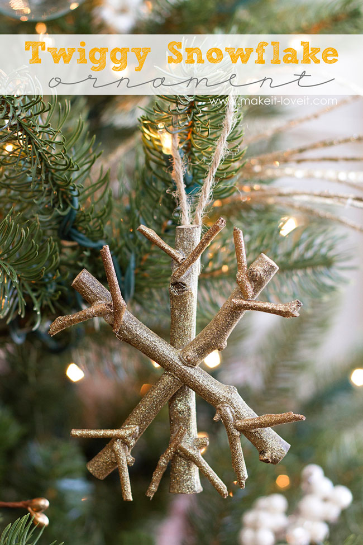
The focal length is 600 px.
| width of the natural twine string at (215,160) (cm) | 0.3 |
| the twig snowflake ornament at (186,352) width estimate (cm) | 9.1 |
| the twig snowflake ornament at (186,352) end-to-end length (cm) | 14.8 |
